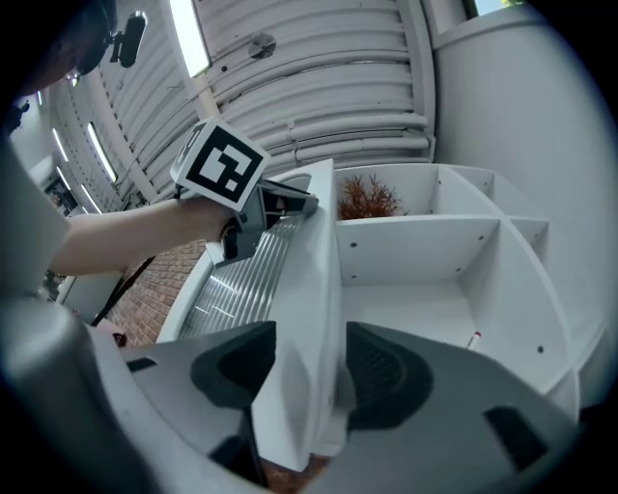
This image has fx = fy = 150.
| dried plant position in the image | 367,198 |
